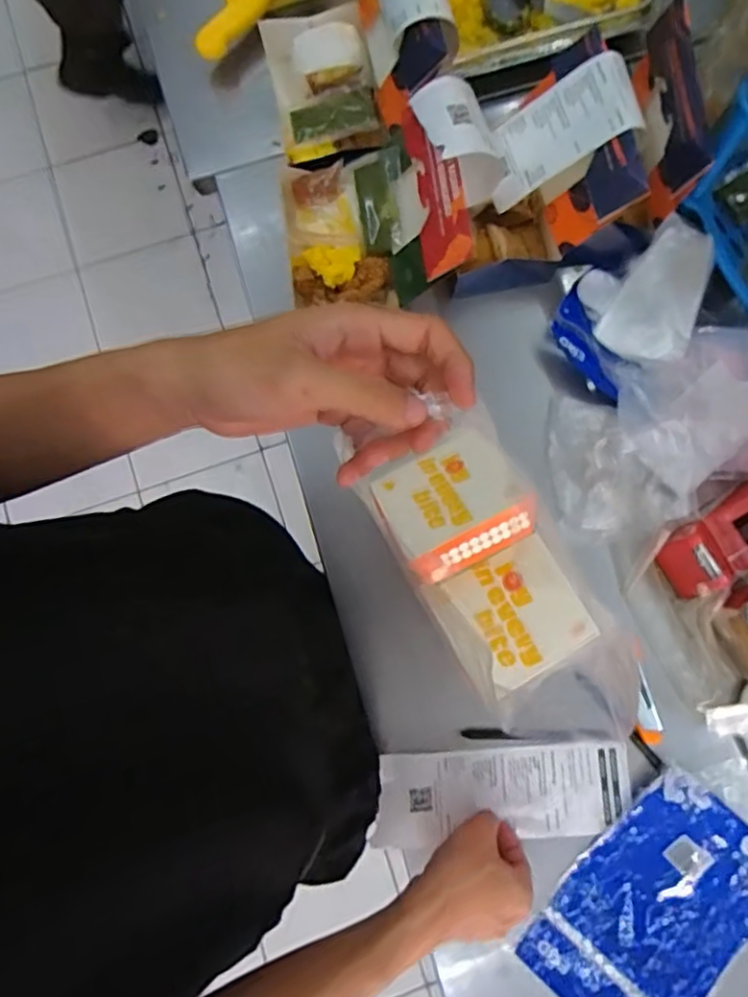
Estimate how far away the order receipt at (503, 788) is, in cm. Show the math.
Edges: (379, 806), (632, 785)
True size ≈ 23.4 cm
Size in the image = √((632 - 379)² + (806 - 785)²) = 254 px
Focal length ≈ 630 px
Distance = focal length · true size / size in the image = 630 · 23.4 / 254 = 58.0 cm
